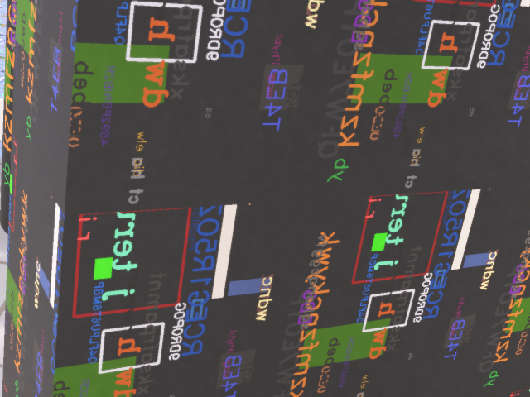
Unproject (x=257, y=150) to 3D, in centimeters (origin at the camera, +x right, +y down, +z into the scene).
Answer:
(-0.2, -1.2, 20.3)

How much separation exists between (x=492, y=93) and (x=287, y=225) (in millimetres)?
69

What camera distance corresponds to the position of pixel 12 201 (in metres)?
0.23

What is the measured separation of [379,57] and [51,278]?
96 millimetres

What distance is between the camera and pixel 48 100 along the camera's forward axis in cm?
19.3

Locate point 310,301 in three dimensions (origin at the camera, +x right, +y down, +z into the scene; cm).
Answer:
(1.3, 2.8, 23.1)

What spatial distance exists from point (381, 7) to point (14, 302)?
12.9cm

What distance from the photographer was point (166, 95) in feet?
0.61

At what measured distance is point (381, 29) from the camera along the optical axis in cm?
20.5

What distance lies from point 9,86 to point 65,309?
215mm

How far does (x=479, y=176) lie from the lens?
0.24 m

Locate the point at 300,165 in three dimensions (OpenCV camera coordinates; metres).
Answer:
(0.009, -0.008, 0.211)

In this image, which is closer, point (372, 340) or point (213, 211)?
point (213, 211)

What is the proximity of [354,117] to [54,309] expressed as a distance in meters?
0.09

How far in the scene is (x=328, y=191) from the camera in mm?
218

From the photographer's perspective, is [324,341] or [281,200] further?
[324,341]

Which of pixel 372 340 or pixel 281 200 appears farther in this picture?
pixel 372 340

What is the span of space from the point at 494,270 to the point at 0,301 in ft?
0.70

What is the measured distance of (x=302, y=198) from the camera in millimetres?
215

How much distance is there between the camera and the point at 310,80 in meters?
0.20

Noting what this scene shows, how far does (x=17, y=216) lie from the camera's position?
0.23m
